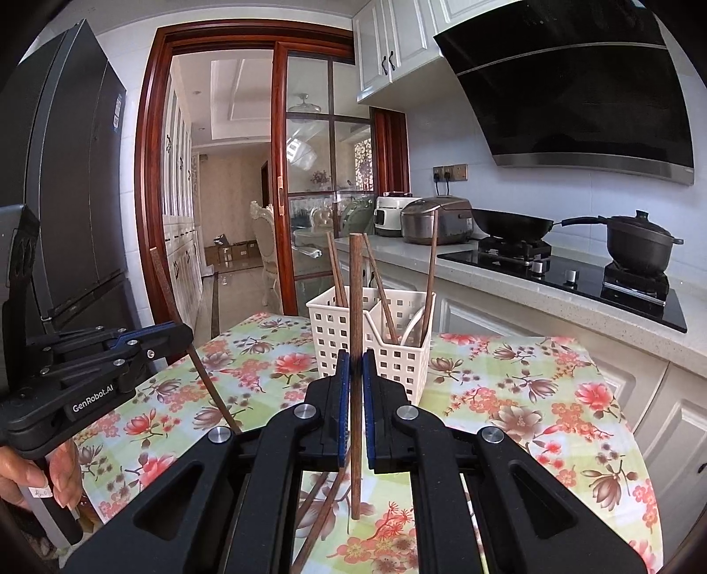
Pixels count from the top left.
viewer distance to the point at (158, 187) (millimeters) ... 1093
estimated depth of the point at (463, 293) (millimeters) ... 727
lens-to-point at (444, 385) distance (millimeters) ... 389
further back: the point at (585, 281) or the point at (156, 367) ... point at (156, 367)
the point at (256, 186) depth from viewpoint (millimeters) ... 5438
